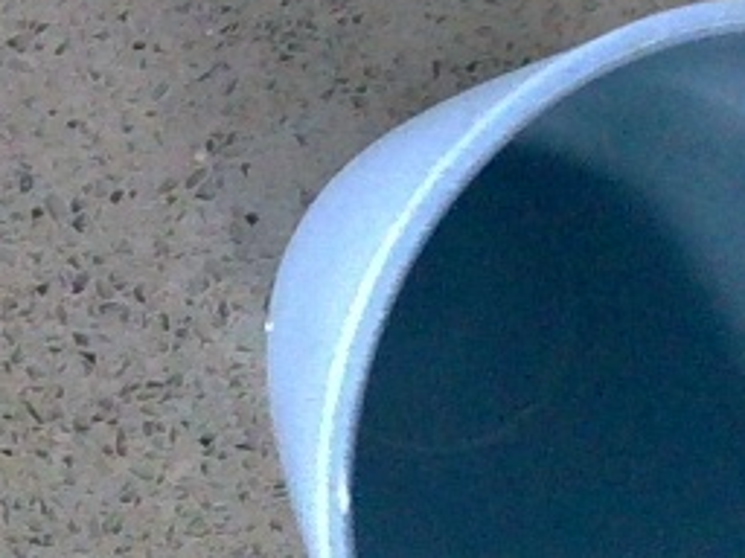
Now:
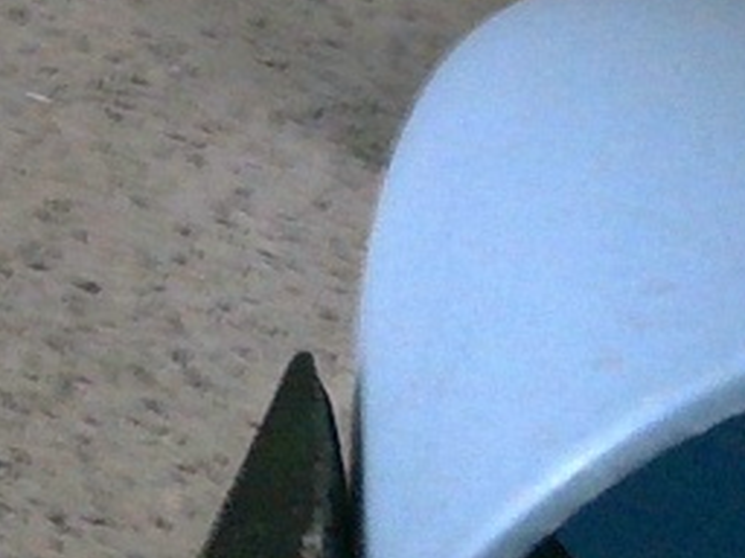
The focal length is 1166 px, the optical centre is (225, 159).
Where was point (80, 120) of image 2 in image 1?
[248, 57]
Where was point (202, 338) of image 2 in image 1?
hidden
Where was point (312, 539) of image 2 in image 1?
on the gripper
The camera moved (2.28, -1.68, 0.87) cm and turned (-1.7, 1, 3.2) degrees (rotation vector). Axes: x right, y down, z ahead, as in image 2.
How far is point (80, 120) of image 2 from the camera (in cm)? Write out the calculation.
In image 1: (248, 57)
Lens distortion: small
Corrected for the turn = (248, 57) rotated by (1.7, -1, -3.2) degrees = (221, 22)
Shift in x = 221 − 80 = 141 px
Pixels from centre = 221 − 225 = -4 px
Depth = (focal length × move right − pixels from centre × move ahead) / shift = (1166 × 2.28 − (-4) × 0.87) / 141 = (2658.48 − (-3.48)) / 141 = 2661.96 / 141 = 18.9 cm
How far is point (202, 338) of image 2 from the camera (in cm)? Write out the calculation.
In image 1: hidden, so can't triangulate
Depth ≈ 18.8 cm
